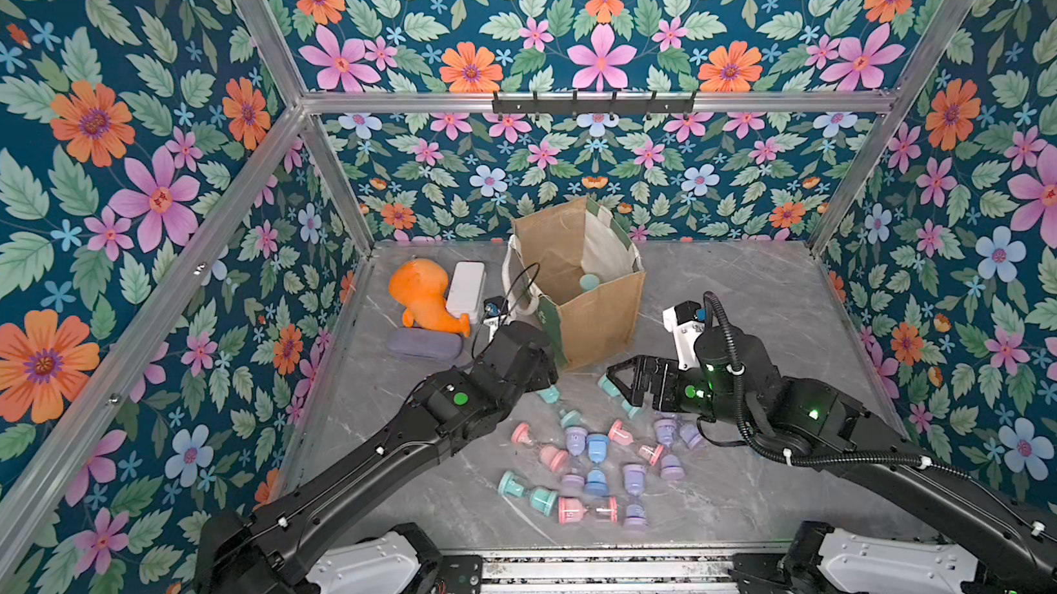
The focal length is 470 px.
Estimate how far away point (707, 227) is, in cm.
123.4
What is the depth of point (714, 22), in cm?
84.5
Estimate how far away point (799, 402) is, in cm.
49.5
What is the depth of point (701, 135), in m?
1.031
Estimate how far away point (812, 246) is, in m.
1.246
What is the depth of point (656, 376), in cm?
60.1
